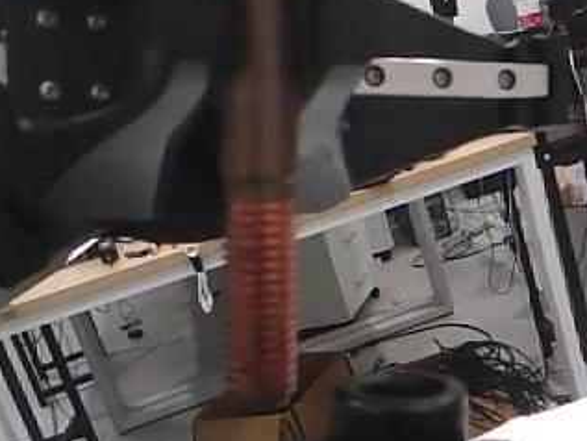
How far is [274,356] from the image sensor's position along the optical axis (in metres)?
0.12

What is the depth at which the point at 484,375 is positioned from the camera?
2.05 metres

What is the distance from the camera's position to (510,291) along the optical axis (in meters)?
2.96

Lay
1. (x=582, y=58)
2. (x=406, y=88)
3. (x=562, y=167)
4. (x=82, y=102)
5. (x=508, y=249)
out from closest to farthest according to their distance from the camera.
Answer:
(x=82, y=102) → (x=406, y=88) → (x=582, y=58) → (x=562, y=167) → (x=508, y=249)

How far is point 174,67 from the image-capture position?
0.12m

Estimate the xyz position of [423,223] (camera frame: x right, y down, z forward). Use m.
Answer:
(0.460, 0.009, 3.201)

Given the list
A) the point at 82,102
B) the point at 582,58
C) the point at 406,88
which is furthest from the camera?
the point at 582,58

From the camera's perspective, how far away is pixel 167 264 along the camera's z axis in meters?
1.73

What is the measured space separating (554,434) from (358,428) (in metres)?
0.64

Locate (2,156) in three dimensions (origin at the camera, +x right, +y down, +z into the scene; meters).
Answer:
(-0.055, -0.012, 0.184)

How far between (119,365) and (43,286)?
5.577 ft

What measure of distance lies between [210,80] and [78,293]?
1.66 meters

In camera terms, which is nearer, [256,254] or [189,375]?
[256,254]

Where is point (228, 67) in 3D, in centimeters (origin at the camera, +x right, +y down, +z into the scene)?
(-0.8, -1.9, 11.3)

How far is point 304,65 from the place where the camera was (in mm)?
114

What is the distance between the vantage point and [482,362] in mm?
2113

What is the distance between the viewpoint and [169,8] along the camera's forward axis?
0.11 meters

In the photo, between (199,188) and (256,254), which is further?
(199,188)

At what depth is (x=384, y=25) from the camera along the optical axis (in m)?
0.20

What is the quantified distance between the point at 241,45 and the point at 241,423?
1.99 metres

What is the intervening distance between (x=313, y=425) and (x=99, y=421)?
3.823 feet

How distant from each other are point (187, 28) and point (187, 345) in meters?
3.34

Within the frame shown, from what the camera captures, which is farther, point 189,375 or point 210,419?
point 189,375
